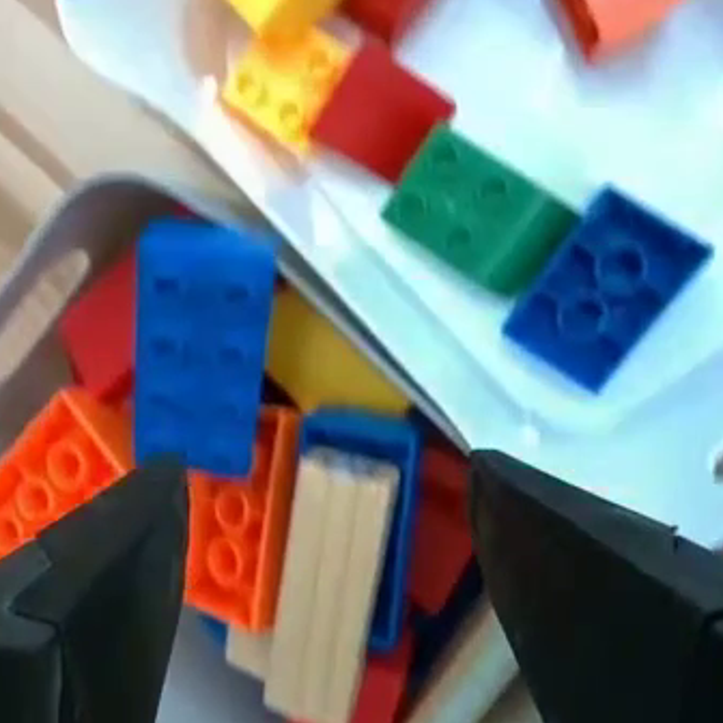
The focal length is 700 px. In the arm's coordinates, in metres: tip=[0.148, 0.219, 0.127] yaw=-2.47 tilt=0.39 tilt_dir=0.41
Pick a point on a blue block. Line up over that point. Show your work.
Blue block: pixel (625, 261)
Going straight down, the gripper lands at: (451, 335)
Gap right in the image ≈ 0.044 m
Gap up in the image ≈ 0.024 m
Image right, in the arm's axes = (cos(yaw), sin(yaw)) = (cos(-2.47), sin(-2.47)) = (-0.783, -0.622)
Image up, in the arm's axes = (-sin(yaw), cos(yaw)) = (0.622, -0.783)
Move = gap right × image right + gap up × image up = 0.044 × (-0.783, -0.622) + 0.024 × (0.622, -0.783) = (-0.020, -0.046) m
Goal = tip + move = (0.148, 0.219) + (-0.020, -0.046) = (0.128, 0.173) m
Distance to move = √((-0.020)² + (-0.046)²) = 0.050 m
Lined up to begin with (within 0.02 m)? 0.050 ≥ 0.02, so no
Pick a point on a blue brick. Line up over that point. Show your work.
Blue brick: pixel (353, 431)
Going straight down, the gripper lands at: (451, 335)
Gap right in the image ≈ -0.022 m
Gap up in the image ≈ -0.022 m
Image right, in the arm's axes = (cos(yaw), sin(yaw)) = (cos(-2.47), sin(-2.47)) = (-0.783, -0.622)
Image up, in the arm's axes = (-sin(yaw), cos(yaw)) = (0.622, -0.783)
Move = gap right × image right + gap up × image up = -0.022 × (-0.783, -0.622) + (-0.022) × (0.622, -0.783) = (0.004, 0.031) m
Goal = tip + move = (0.148, 0.219) + (0.004, 0.031) = (0.152, 0.250) m
Distance to move = √(0.004² + 0.031²) = 0.031 m
Lined up to begin with (within 0.02 m)? 0.031 ≥ 0.02, so no
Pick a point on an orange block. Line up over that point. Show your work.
Orange block: pixel (65, 461)
Going straight down, the gripper lands at: (451, 335)
Gap right in the image ≈ -0.103 m
Gap up in the image ≈ -0.036 m
Image right, in the arm's axes = (cos(yaw), sin(yaw)) = (cos(-2.47), sin(-2.47)) = (-0.783, -0.622)
Image up, in the arm's axes = (-sin(yaw), cos(yaw)) = (0.622, -0.783)
Move = gap right × image right + gap up × image up = -0.103 × (-0.783, -0.622) + (-0.036) × (0.622, -0.783) = (0.058, 0.092) m
Goal = tip + move = (0.148, 0.219) + (0.058, 0.092) = (0.206, 0.311) m
Distance to move = √(0.058² + 0.092²) = 0.109 m
Lined up to begin with (within 0.02 m)? 0.109 ≥ 0.02, so no
